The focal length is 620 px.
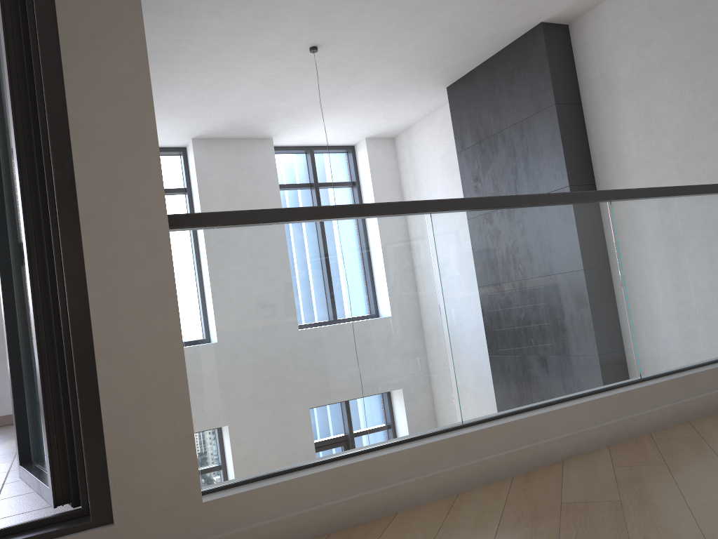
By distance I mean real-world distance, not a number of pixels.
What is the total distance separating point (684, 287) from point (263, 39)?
3.66m

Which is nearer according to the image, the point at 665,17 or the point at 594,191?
the point at 594,191

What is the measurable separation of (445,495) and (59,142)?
173 cm

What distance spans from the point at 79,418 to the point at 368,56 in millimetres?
4613

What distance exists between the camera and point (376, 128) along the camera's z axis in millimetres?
7943

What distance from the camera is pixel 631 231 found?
296 centimetres

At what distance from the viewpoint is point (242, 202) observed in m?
7.46

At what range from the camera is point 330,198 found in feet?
27.9

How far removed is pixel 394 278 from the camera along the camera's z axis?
237 centimetres

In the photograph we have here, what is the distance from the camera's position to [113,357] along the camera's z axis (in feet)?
5.97

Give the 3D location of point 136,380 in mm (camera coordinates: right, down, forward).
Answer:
(-659, 327, 1840)

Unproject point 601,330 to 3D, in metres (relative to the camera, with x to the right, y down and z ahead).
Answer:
(1.09, 0.27, 2.80)

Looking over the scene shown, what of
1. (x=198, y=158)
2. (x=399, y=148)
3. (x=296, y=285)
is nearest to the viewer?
(x=296, y=285)

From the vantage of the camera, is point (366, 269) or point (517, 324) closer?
point (366, 269)

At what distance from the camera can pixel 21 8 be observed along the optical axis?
2.01 meters

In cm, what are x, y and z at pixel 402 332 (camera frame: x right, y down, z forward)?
(16, 24, 235)

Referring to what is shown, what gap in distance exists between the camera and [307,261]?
7.29 feet

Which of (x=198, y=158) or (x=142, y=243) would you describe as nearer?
(x=142, y=243)

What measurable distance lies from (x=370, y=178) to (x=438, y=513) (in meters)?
6.54

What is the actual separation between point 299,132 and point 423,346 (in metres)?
5.71

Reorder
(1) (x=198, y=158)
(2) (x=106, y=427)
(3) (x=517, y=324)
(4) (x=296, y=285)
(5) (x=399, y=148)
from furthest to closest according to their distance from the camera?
1. (5) (x=399, y=148)
2. (1) (x=198, y=158)
3. (3) (x=517, y=324)
4. (4) (x=296, y=285)
5. (2) (x=106, y=427)

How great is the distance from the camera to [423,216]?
246 cm

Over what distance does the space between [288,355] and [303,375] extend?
0.09 m
